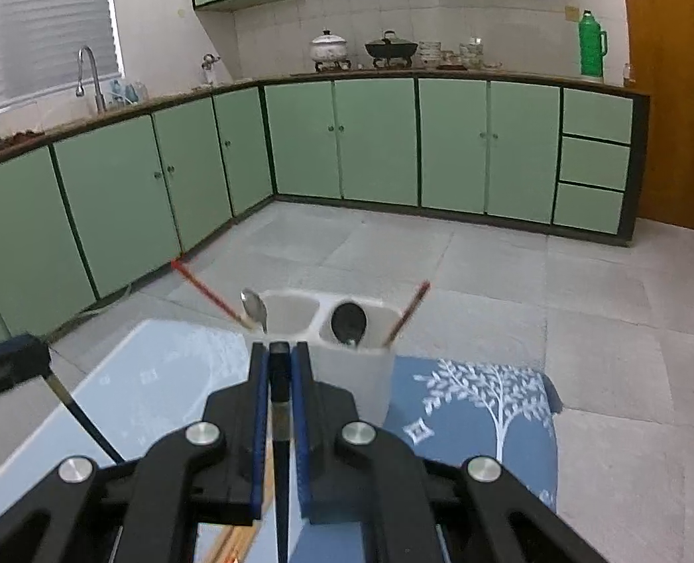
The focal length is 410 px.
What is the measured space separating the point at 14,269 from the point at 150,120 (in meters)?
0.86

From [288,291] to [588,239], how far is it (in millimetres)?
1959

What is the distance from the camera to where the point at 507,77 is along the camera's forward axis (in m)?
1.64

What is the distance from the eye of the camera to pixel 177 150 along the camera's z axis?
1690mm

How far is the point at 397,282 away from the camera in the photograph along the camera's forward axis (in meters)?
1.65

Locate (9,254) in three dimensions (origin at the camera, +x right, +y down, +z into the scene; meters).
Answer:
(-1.183, -0.078, 1.073)

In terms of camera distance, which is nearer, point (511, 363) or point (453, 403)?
point (453, 403)

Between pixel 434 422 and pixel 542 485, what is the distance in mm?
142

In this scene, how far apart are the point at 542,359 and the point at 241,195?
5.829 ft

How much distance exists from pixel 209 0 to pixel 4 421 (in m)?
2.63

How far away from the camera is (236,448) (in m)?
0.08

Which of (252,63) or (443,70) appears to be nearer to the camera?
(443,70)

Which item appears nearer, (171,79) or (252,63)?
(171,79)

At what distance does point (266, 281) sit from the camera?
1701mm

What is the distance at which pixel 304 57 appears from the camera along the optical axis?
8.253 ft

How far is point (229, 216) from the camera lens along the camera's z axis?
2.15m

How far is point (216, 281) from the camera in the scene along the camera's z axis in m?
1.72

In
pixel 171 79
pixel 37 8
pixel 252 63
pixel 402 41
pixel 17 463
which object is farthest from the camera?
pixel 252 63

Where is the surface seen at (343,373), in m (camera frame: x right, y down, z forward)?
(-0.002, 0.084, 0.366)

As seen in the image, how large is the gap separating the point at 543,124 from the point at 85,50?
7.342 ft

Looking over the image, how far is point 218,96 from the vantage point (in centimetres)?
189.4

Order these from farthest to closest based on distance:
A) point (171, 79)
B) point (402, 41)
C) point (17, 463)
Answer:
point (171, 79)
point (402, 41)
point (17, 463)

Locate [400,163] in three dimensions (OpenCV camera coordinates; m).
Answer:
(0.300, -0.626, 2.110)
